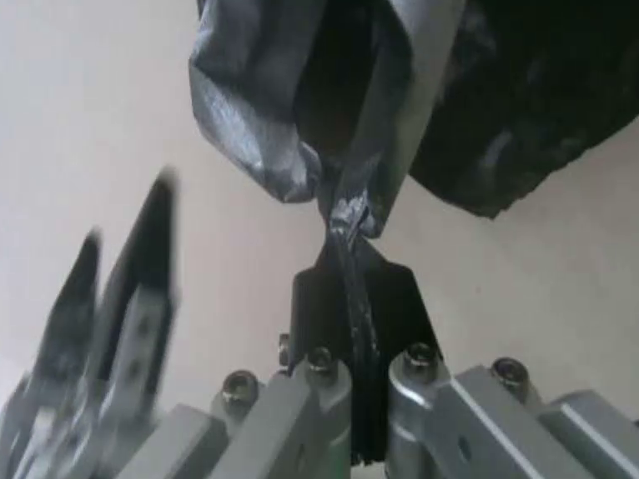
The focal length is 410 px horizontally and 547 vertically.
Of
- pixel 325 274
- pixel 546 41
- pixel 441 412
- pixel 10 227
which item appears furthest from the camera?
pixel 10 227

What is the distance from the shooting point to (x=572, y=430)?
76 mm

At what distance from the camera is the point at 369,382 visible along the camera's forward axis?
104 mm

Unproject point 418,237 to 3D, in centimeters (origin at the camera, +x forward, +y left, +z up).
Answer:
(42.0, -10.2, 0.2)

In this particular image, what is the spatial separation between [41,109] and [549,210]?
0.498 m

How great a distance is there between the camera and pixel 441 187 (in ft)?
1.041

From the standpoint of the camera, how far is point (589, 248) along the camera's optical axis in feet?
1.306

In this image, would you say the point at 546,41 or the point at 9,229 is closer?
the point at 546,41

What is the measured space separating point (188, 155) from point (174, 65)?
0.072 meters

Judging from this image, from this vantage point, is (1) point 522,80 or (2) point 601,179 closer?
(1) point 522,80

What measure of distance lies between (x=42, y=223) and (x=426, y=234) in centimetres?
45.0

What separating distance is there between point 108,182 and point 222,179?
0.129 m

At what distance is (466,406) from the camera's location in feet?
0.260

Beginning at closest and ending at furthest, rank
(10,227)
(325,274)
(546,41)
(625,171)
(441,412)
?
1. (441,412)
2. (325,274)
3. (546,41)
4. (625,171)
5. (10,227)

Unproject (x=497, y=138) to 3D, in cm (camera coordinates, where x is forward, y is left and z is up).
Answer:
(28.3, -12.3, 5.2)

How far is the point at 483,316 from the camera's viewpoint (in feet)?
1.520

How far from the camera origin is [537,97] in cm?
26.1

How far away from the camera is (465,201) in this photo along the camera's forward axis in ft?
1.043

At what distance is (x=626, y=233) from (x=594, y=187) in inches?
2.22

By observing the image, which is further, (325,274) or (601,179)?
(601,179)

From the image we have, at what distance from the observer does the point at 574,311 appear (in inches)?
17.35

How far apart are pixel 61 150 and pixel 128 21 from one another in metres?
0.155

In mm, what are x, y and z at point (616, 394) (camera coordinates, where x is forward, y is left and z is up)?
(497, -364, -143)
